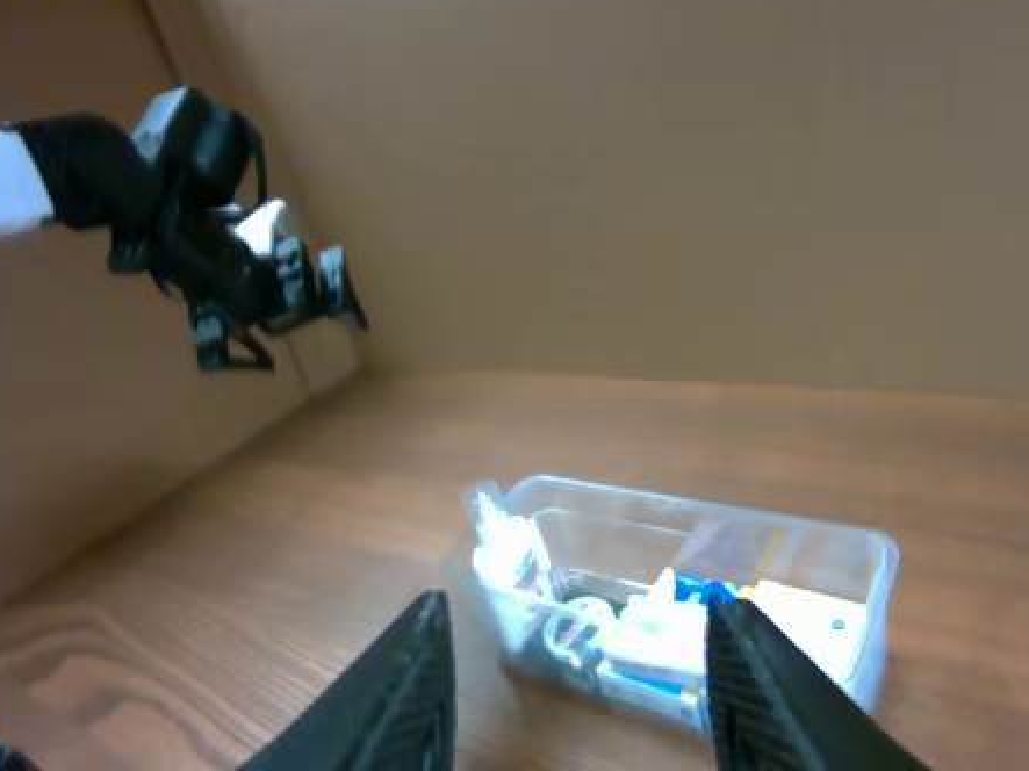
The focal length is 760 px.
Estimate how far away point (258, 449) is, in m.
1.10
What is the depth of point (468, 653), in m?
0.63
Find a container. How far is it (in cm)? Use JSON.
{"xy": [602, 565], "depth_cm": 67.7}
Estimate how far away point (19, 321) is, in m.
0.89
